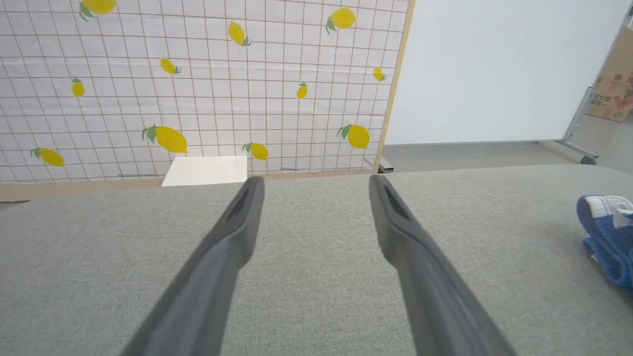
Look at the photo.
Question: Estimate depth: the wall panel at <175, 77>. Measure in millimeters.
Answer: about 698 mm

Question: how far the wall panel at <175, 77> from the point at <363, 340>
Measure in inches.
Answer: about 29.9 in

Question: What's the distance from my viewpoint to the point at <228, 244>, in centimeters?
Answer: about 8.4 cm

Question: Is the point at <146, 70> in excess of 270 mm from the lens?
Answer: yep

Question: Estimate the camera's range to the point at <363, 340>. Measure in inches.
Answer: about 7.8 in

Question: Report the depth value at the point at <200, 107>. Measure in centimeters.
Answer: about 75.7 cm

